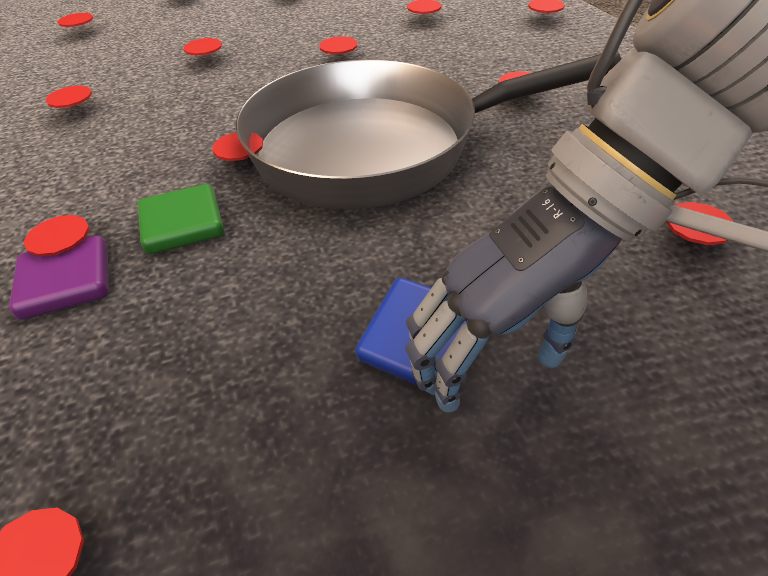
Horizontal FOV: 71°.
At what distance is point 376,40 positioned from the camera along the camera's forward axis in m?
0.783

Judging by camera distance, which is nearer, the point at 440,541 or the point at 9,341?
the point at 440,541

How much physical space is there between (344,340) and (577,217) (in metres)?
0.197

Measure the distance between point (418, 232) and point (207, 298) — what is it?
187 mm

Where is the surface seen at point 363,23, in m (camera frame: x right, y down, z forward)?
(-0.032, -0.407, 0.832)

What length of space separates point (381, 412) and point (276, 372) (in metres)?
0.081

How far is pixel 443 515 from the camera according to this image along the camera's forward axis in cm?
30.5

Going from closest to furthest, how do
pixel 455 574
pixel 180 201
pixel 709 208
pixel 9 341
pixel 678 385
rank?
pixel 455 574 < pixel 678 385 < pixel 9 341 < pixel 709 208 < pixel 180 201

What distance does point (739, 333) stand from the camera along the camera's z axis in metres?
0.386

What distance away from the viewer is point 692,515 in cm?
30.0

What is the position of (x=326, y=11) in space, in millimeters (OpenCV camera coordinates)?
(-93, -448, 875)

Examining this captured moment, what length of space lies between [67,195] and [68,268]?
14.3 cm

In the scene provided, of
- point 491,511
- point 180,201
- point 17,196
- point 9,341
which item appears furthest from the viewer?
point 17,196

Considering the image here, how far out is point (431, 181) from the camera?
50.8 cm

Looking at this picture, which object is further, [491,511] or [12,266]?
[12,266]

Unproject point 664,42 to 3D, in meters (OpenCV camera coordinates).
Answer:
(0.118, -0.103, 0.227)

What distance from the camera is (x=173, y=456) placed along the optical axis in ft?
1.109

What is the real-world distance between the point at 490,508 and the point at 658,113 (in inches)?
8.73

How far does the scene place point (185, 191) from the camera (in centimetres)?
50.7

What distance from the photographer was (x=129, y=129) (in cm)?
63.1

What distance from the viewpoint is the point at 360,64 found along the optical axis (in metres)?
0.631

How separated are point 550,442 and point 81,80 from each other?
2.459ft

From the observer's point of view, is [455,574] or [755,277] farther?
[755,277]
